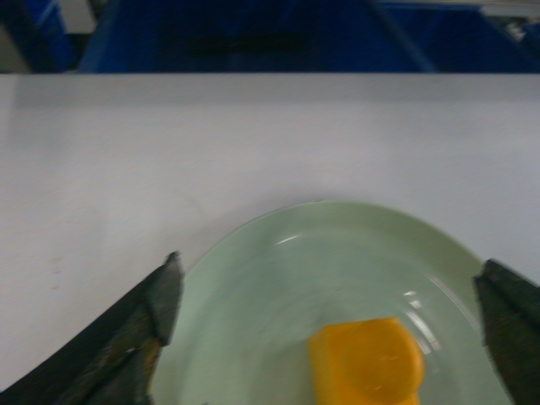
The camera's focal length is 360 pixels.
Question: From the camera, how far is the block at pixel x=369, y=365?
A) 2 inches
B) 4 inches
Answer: B

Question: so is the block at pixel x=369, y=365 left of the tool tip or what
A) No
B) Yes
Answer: A

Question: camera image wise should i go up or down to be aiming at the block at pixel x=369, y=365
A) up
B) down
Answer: B

